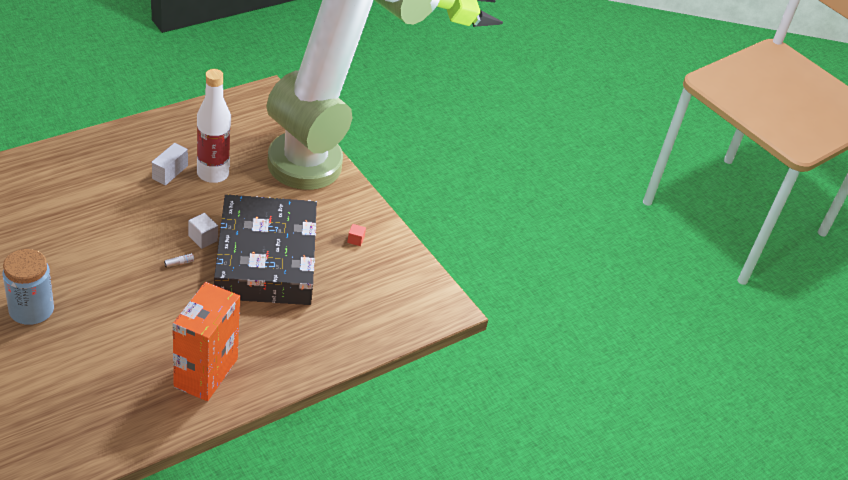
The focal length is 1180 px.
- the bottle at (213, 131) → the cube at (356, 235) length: 1 ft
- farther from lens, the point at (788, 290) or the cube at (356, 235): the point at (788, 290)
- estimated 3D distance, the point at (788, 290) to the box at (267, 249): 6 ft
